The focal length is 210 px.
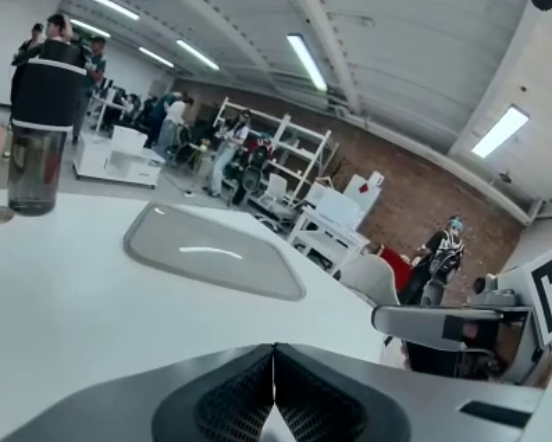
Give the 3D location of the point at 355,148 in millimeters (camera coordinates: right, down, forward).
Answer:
(1570, -1469, 3991)

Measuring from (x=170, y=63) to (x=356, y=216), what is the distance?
5935mm

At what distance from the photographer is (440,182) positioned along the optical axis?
325.4 centimetres

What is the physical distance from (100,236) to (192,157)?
4.212 m

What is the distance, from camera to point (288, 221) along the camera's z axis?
4021 mm

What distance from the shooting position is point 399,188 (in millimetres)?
3585

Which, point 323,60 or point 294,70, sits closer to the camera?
point 323,60

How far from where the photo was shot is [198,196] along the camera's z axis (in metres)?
3.224

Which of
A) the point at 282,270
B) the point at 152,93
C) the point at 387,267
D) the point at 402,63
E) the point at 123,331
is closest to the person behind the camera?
the point at 123,331

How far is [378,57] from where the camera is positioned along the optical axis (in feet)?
7.387

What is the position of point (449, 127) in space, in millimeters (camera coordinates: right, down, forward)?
(2665, -1497, 2614)

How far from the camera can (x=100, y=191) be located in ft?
5.987

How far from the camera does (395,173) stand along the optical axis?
11.929 feet

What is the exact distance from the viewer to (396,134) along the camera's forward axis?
10.985 feet

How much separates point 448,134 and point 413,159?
2.645ft

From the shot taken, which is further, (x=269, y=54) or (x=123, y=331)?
(x=269, y=54)

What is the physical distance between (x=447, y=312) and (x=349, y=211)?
179.7 centimetres

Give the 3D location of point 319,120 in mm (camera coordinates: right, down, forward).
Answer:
(931, -2199, 4351)

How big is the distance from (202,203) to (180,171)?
1.457m

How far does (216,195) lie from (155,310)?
3.583 m

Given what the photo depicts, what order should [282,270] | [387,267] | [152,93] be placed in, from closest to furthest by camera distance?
[282,270], [387,267], [152,93]

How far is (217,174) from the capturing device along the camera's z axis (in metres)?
3.548

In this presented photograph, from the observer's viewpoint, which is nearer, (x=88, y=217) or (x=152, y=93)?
(x=88, y=217)
